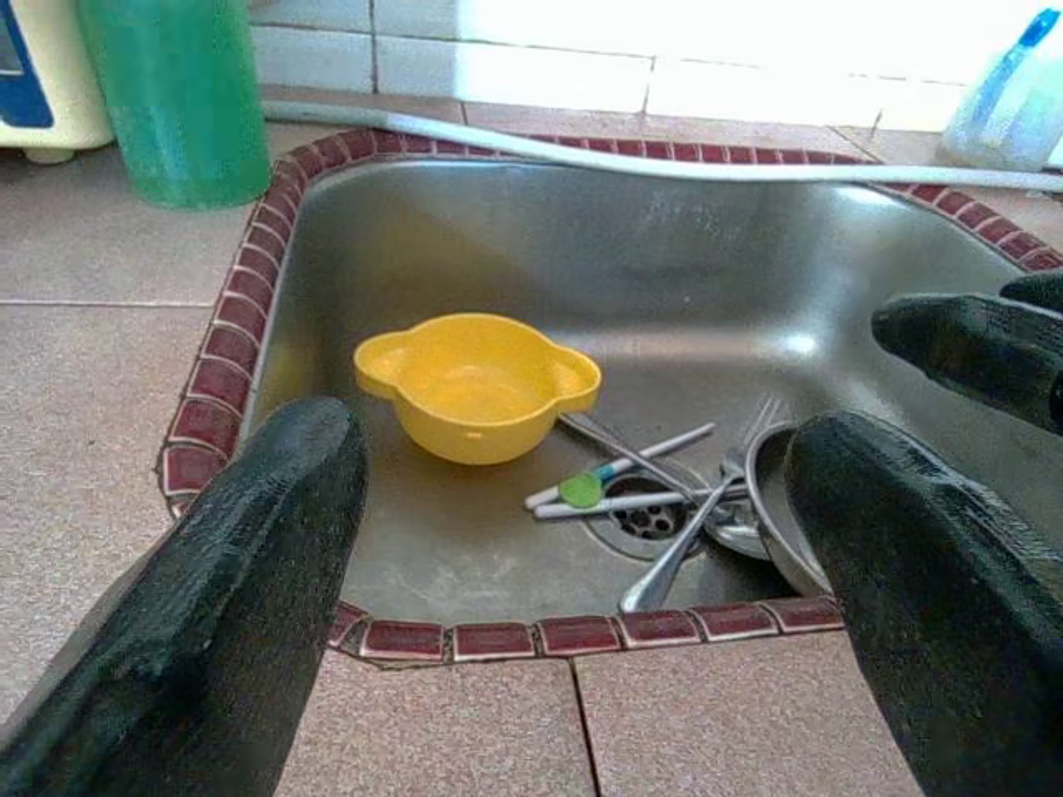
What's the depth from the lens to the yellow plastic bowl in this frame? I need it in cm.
40.7 cm.
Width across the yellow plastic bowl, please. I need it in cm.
13.4 cm.
